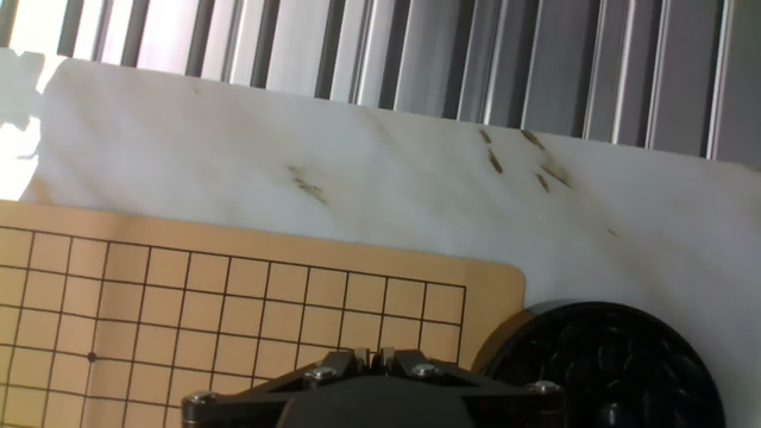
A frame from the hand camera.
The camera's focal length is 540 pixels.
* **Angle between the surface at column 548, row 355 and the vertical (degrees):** 85
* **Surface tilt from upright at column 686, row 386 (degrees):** 73
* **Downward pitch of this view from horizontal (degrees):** 86
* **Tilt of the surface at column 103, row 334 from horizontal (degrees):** 1
